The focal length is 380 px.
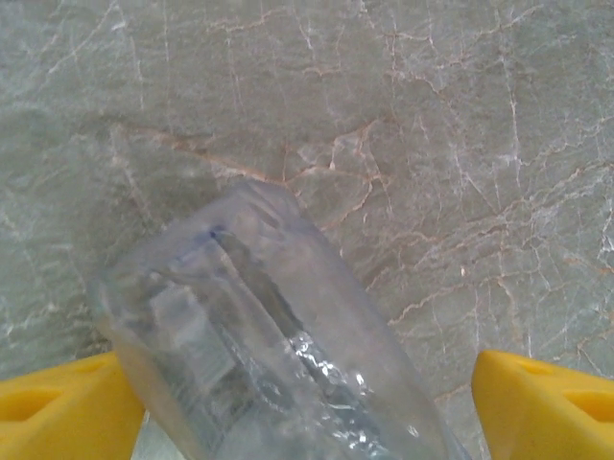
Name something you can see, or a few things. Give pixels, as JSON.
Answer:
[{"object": "clear bottle", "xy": [277, 346]}]

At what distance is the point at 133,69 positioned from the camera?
105mm

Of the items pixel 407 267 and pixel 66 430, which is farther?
pixel 407 267

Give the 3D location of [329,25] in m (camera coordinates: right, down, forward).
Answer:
(0.006, -0.066, 0.121)

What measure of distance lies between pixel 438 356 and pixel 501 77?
0.350 ft

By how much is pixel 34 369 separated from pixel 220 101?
3.55 inches

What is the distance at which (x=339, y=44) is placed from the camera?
122 mm

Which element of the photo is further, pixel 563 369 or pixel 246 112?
pixel 246 112

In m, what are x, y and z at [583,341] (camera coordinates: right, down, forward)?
(0.112, 0.047, 0.153)

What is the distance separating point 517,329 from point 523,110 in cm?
8.4

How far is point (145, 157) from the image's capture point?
0.349ft

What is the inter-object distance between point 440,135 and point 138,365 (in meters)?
0.118

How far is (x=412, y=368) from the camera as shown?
0.129 m

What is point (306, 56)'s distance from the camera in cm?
11.9

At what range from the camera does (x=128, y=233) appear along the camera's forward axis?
0.105 m

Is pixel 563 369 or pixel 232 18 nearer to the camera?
pixel 563 369

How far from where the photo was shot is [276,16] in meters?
0.117

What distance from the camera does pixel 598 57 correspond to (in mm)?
154
